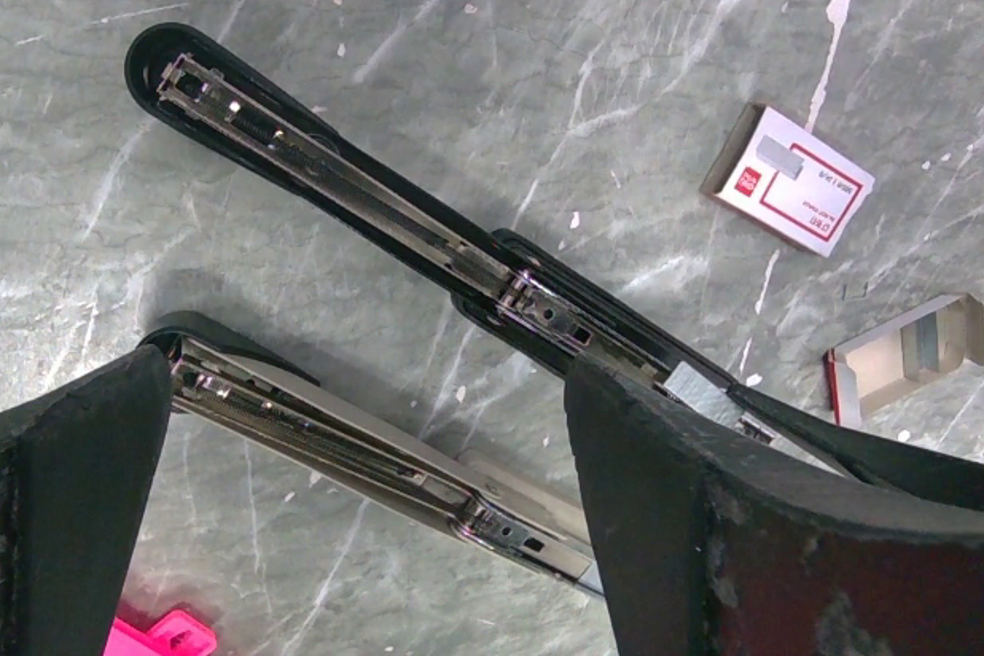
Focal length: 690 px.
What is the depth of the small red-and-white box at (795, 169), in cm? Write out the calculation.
Actual size ≈ 3.9 cm
Endpoints: (764, 223), (815, 137)
Size in pixels = √((815 - 764)² + (223 - 137)²) = 100 px
Distance = focal length · actual size / size in pixels = 690 · 3.9 / 100 = 26.9 cm
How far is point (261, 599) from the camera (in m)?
0.288
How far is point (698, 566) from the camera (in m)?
0.084
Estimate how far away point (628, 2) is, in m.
0.247
